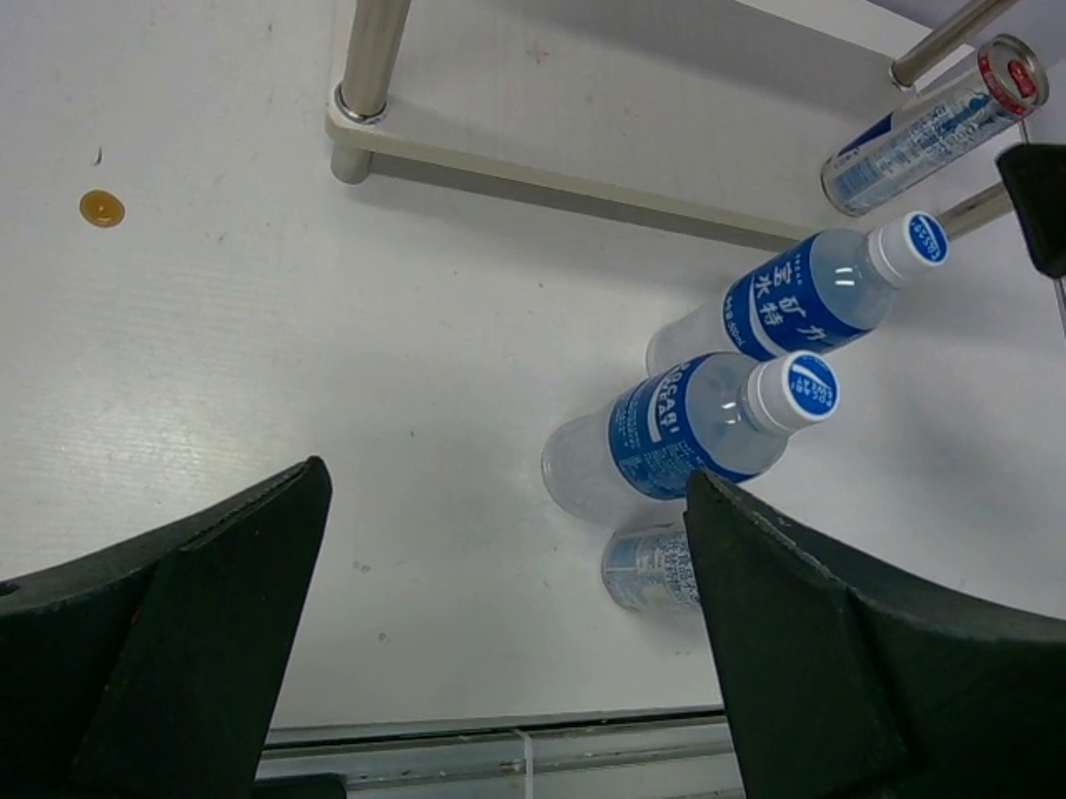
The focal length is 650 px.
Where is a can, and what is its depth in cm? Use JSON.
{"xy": [993, 90], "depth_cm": 38.7}
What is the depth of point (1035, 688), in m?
0.049
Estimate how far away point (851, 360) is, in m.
0.559
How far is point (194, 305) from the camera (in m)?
0.378
